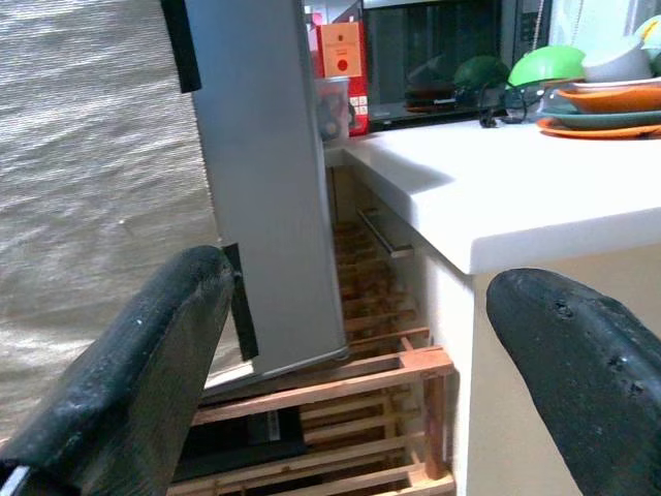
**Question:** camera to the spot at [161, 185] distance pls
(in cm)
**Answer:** ~31.7 centimetres

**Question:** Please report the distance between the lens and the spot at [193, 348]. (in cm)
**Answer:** ~7.9 centimetres

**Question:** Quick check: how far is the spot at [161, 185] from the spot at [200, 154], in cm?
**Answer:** ~3.8 centimetres

